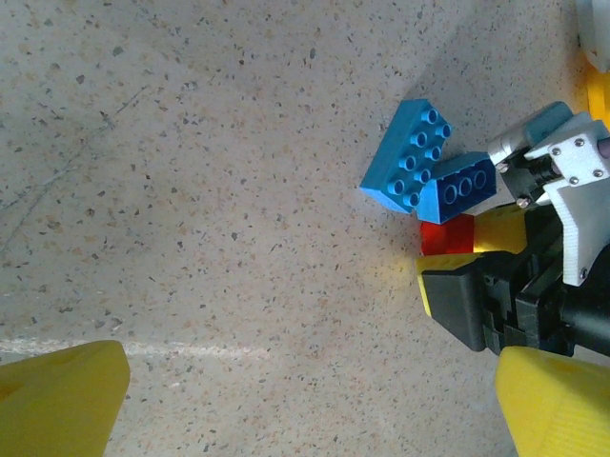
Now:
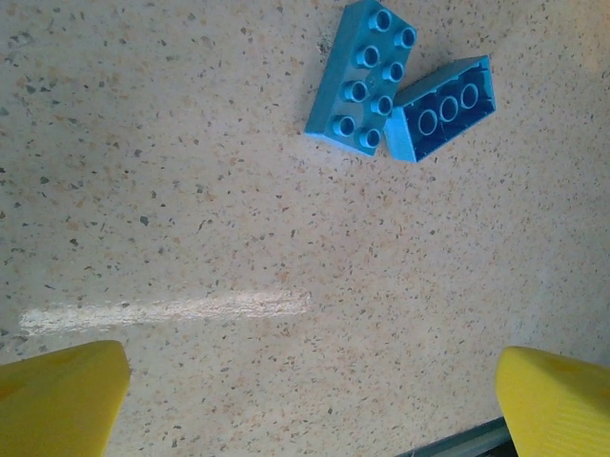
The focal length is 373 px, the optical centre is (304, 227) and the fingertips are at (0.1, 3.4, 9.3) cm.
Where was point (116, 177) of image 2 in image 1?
[224, 197]
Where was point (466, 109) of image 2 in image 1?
[477, 188]
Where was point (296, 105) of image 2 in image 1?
[357, 165]
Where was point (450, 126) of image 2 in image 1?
[464, 199]
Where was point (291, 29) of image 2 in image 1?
[363, 110]
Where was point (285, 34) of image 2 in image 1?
[359, 113]
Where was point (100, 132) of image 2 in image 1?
[222, 161]
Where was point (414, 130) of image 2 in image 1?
[441, 198]
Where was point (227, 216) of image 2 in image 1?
[293, 244]
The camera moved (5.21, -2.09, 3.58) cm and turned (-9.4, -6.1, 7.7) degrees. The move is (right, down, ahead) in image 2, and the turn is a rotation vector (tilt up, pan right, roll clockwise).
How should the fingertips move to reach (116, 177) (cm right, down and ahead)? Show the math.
Same point in image 1: (224, 197)
Lens distortion: small
With the camera's turn undone = (224, 197) rotated by (9.4, 6.1, -7.7) degrees = (256, 144)
Disparity in x = 256 - 116 = 140 px
Pixels from centre = 256 - 304 = -48 px
Depth = (focal length * move right - pixels from centre * move ahead) / disparity = (373 * 5.21 - (-48) * 3.58) / 140 = (1943.33 - (-171.84)) / 140 = 2115.17 / 140 = 15.1 cm
Right of the camera = (x - centre x) * depth / focal length = (116 - 304) * 15.1 / 373 = -7.6 cm
Down from the camera = (y - centre y) * depth / focal length = (177 - 227) * 15.1 / 373 = -2.0 cm
Offset = (right, down, depth) - fingertips = (-7.6, -2.0, 15.1) - (0.1, 3.4, 9.3) = (-7.7, -5.4, 5.8) cm
Between the fingers? no
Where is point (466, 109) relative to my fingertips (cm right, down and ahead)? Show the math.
Same point in image 1: (477, 188)
Lens distortion: small
With the camera's turn undone = (477, 188) rotated by (9.4, 6.1, -7.7) degrees = (524, 92)
Disparity in x = 524 - 466 = 58 px
Pixels from centre = 524 - 304 = 220 px
Depth = (focal length * move right - pixels from centre * move ahead) / disparity = (373 * 5.21 - 220 * 3.58) / 58 = (1943.33 - 787.6) / 58 = 1155.73 / 58 = 19.9 cm
Right of the camera ~ 8.7 cm
Down from the camera ~ -6.4 cm
Offset = (right, down, depth) - fingertips = (8.7, -6.4, 19.9) - (0.1, 3.4, 9.3) = (8.6, -9.8, 10.6) cm
Between the fingers? no
